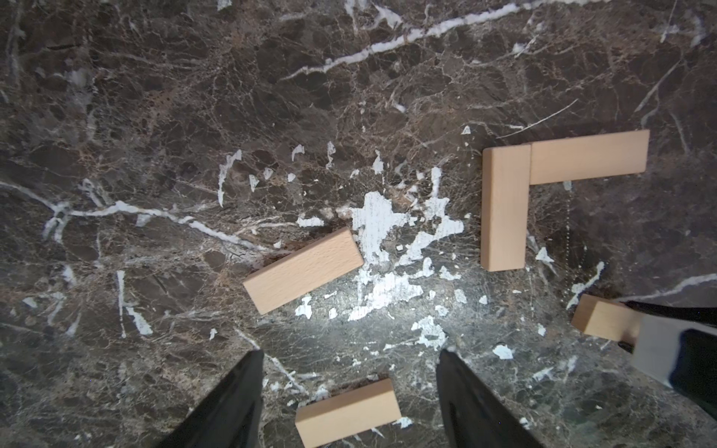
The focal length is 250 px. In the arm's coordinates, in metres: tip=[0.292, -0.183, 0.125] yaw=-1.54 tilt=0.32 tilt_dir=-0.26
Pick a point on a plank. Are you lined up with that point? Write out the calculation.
Plank: at (506, 162)
Where the gripper would land: (338, 273)
Error right in the picture ~ 0.123 m
Error up in the picture ~ 0.076 m
Picture right, in the arm's axes = (cos(yaw), sin(yaw)) = (cos(-1.54), sin(-1.54)) = (0.031, -1.000)
Picture up, in the arm's axes = (-sin(yaw), cos(yaw)) = (1.000, 0.031)
Move = error right * picture right + error up * picture up = 0.123 * (0.031, -1.000) + 0.076 * (1.000, 0.031) = (0.080, -0.121) m
Goal = tip + move = (0.292, -0.183) + (0.080, -0.121) = (0.372, -0.304) m
Length of the move = sqrt(0.080**2 + (-0.121)**2) = 0.145 m
Lined up (within 0.02 m)? 0.145 >= 0.02, so no
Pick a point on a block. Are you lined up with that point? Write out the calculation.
Block: at (329, 257)
Where the gripper would land: (338, 273)
Error right in the picture ~ -0.007 m
Error up in the picture ~ 0.011 m
Picture right, in the arm's axes = (cos(yaw), sin(yaw)) = (cos(-1.54), sin(-1.54)) = (0.031, -1.000)
Picture up, in the arm's axes = (-sin(yaw), cos(yaw)) = (1.000, 0.031)
Move = error right * picture right + error up * picture up = -0.007 * (0.031, -1.000) + 0.011 * (1.000, 0.031) = (0.011, 0.007) m
Goal = tip + move = (0.292, -0.183) + (0.011, 0.007) = (0.303, -0.176) m
Length of the move = sqrt(0.011**2 + 0.007**2) = 0.013 m
Lined up (within 0.02 m)? 0.013 < 0.02, so yes
